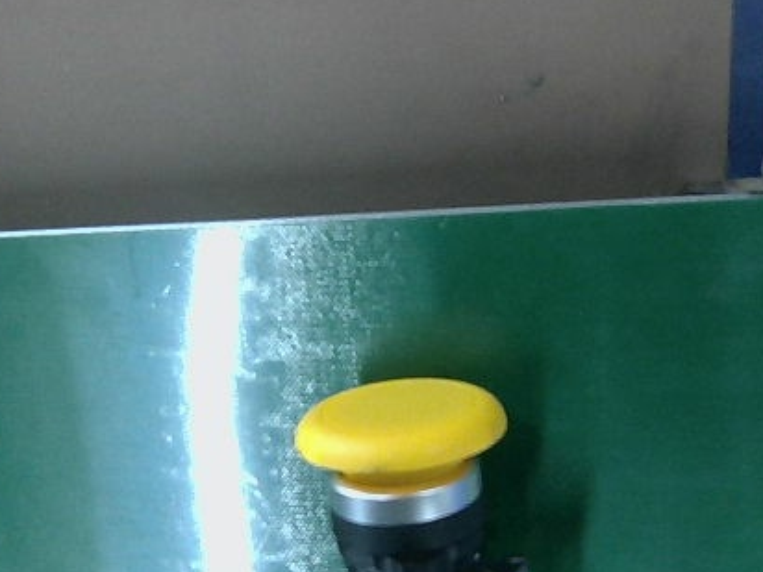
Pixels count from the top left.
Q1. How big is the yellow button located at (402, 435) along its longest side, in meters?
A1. 0.040 m

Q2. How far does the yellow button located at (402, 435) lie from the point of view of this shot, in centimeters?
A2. 15.6 cm

